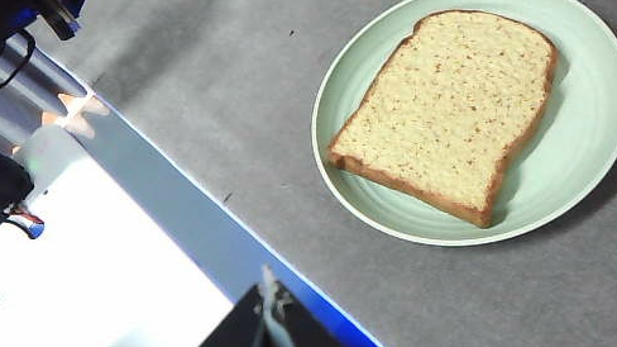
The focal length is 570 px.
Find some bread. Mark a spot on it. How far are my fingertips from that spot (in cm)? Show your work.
Where the fingertips would meet: pixel (268, 298), depth ≈ 13.4 cm
Bread: pixel (454, 104), depth ≈ 37.7 cm
Ahead = object depth - fingertip depth = 37.7 - 13.4 = 24.3 cm
Right of the fingertips ≈ 12.2 cm
Down from the fingertips ≈ -8.1 cm
Distance = √(ahead² + right² + down²) = √(24.3² + 12.2² + (-8.1)²) = 28.4 cm
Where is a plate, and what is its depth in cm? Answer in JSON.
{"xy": [560, 165], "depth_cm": 34.8}
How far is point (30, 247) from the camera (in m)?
0.501
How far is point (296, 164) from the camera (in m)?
0.433
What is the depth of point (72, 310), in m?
0.456
